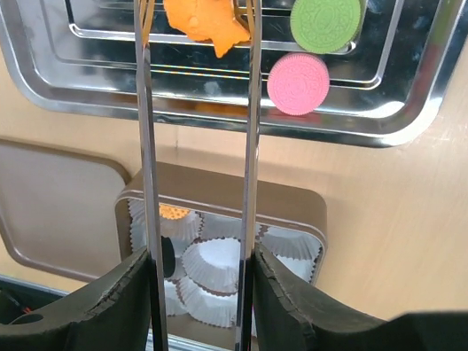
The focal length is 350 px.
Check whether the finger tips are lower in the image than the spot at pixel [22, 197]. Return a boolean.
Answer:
True
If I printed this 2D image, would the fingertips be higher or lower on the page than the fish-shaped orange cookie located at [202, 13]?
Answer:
Lower
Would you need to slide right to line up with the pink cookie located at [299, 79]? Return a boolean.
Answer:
True
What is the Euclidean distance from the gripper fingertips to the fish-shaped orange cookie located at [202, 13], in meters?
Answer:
0.172
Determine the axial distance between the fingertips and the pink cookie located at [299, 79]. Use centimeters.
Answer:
15.1
